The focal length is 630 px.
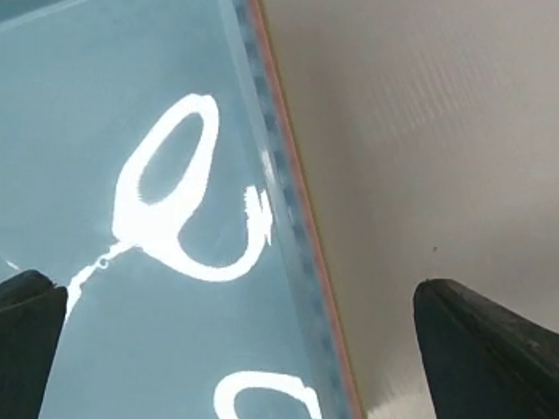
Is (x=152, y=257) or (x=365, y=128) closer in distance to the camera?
(x=152, y=257)

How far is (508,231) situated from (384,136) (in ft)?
0.30

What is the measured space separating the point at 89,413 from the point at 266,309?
0.11m

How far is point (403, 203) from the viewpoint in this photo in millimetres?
378

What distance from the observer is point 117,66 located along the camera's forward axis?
309 millimetres

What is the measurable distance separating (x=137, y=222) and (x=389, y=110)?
168mm

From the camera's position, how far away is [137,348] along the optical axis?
30.7 cm

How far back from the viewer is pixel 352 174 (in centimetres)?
38.3

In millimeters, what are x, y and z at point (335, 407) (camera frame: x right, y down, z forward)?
(19, 67, 213)

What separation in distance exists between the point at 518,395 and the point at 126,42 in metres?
0.27

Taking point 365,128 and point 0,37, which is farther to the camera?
point 365,128

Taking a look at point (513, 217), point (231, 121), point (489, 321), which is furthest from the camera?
point (513, 217)

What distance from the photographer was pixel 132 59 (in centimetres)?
30.8

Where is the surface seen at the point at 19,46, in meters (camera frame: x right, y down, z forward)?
(-0.134, -0.084, 0.315)

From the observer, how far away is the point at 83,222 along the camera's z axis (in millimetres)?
310

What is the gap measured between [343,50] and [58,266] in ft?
0.69

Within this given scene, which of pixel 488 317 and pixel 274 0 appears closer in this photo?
pixel 488 317

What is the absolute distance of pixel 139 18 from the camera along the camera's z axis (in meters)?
0.31

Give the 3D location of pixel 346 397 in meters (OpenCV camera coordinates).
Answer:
(0.023, 0.065, 0.215)

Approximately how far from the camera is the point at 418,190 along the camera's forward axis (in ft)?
1.23

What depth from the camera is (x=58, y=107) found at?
1.025 feet

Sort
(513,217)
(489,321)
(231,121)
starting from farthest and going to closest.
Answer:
(513,217) → (231,121) → (489,321)

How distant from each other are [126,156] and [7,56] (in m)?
0.08
